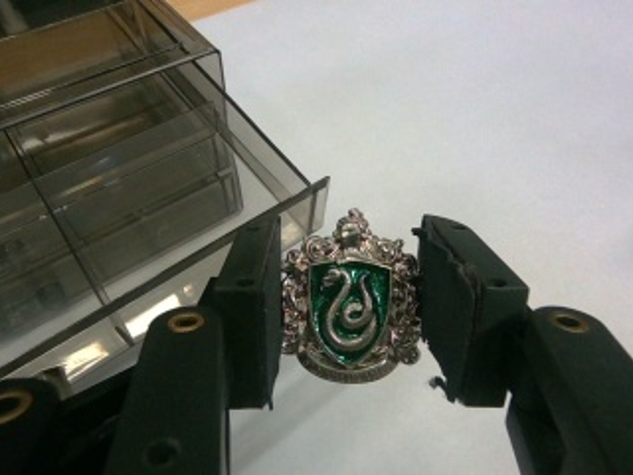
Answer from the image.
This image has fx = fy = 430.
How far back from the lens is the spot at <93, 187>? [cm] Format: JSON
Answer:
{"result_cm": 17.6}
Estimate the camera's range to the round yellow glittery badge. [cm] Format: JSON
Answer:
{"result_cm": null}
